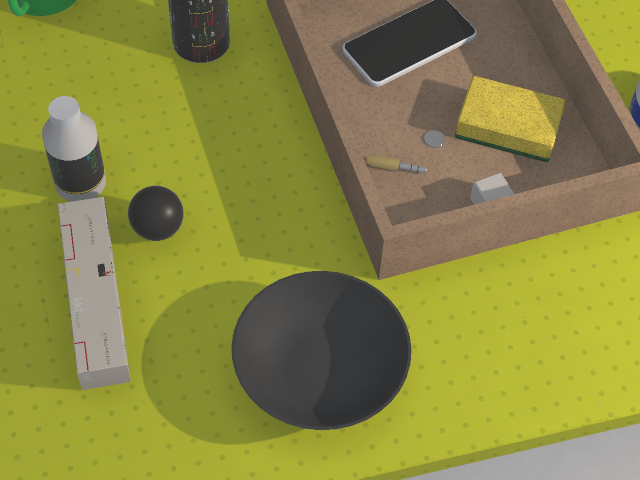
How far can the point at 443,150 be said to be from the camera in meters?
1.38

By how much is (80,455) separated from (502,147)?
556mm

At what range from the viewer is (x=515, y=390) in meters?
1.23

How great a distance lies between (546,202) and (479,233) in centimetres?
7.4

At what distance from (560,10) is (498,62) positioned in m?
0.10

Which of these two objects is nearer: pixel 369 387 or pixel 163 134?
pixel 369 387

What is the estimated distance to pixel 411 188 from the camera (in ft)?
4.44

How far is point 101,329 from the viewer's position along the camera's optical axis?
1.21m

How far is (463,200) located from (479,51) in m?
0.21

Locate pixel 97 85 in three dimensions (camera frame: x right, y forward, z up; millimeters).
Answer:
(-250, 1423, 174)

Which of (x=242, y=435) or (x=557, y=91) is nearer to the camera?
(x=242, y=435)

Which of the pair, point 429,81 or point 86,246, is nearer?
point 86,246

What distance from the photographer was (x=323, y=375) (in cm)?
122.7

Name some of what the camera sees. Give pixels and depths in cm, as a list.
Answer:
- phone (408,41): 145.6 cm
- sponge (510,118): 136.7 cm

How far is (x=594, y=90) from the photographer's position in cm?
136.1

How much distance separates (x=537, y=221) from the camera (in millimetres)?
1296

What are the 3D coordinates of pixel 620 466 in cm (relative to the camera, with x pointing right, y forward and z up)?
(52.1, 219.0, -39.2)

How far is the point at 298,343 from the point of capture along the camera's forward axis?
4.085 ft
